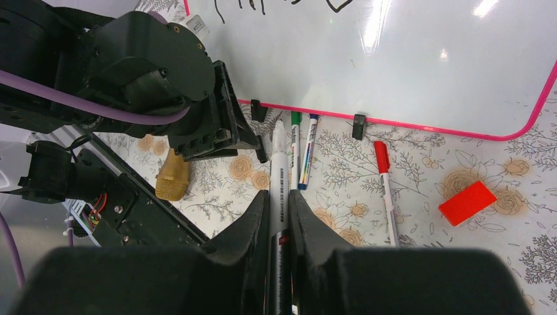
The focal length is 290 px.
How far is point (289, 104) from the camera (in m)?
0.39
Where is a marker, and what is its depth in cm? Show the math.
Pixel: (306, 162)
Opposite edges: (302, 190), (314, 114)
Size in pixels = √((314 - 302)² + (190 - 114)²) = 77 px
Physical size ≈ 10.6 cm
Depth = focal length · physical size / size in pixels = 290 · 10.6 / 77 = 39.9 cm
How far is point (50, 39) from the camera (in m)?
0.19
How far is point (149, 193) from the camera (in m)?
0.49
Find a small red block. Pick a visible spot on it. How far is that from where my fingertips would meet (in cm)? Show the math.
Where the fingertips would meet: pixel (279, 195), depth ≈ 14.9 cm
Small red block: pixel (474, 198), depth ≈ 29.8 cm
Forward = object depth - fingertip depth = 29.8 - 14.9 = 14.9 cm
Right of the fingertips ≈ 20.6 cm
Down from the fingertips ≈ 2.2 cm
Total distance = √(forward² + right² + down²) = √(14.9² + 20.6² + 2.2²) = 25.5 cm
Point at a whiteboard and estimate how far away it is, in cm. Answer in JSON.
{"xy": [430, 65], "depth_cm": 29.0}
